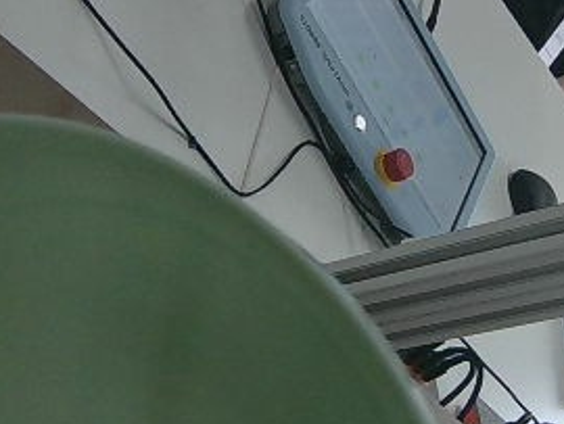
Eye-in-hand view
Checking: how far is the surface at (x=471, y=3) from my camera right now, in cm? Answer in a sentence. The distance between the lens and the surface at (x=471, y=3) is 118.4 centimeters.
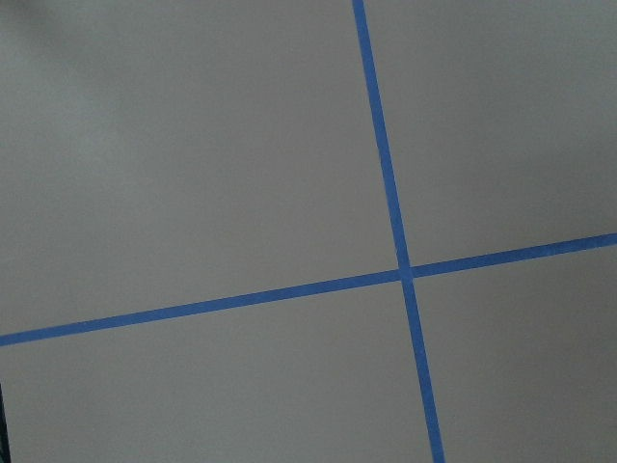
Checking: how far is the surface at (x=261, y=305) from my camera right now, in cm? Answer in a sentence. The distance between the lens and the surface at (x=261, y=305) is 41.0 centimeters.
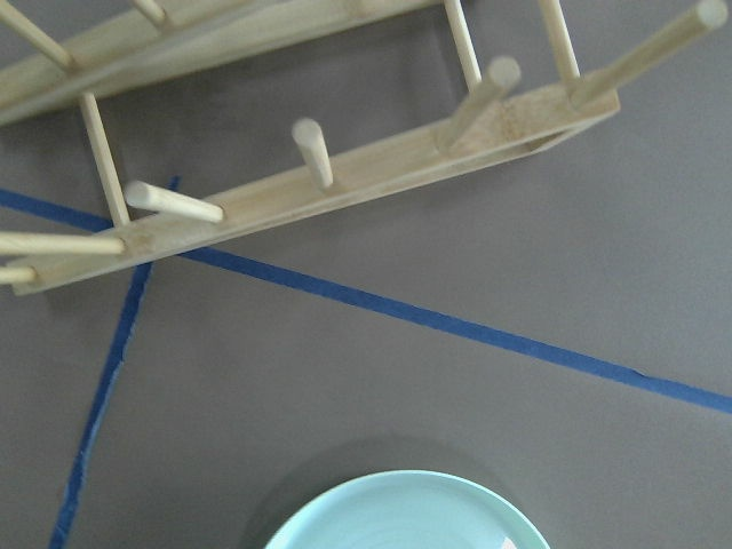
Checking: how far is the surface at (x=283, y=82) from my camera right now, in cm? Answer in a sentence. The distance between the lens and the surface at (x=283, y=82) is 30.9 centimeters.
